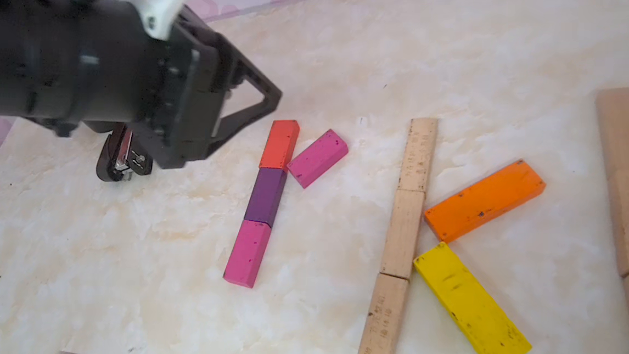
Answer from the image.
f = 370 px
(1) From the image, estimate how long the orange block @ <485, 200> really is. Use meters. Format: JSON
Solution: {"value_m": 0.092}
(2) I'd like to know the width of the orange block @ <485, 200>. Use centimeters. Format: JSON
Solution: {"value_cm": 3.1}
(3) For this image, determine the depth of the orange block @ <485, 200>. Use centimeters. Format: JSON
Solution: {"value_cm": 30.4}
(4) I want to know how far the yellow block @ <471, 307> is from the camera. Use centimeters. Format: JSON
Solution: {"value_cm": 27.3}
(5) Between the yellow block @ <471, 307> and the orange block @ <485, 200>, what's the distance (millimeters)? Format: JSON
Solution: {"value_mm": 85}
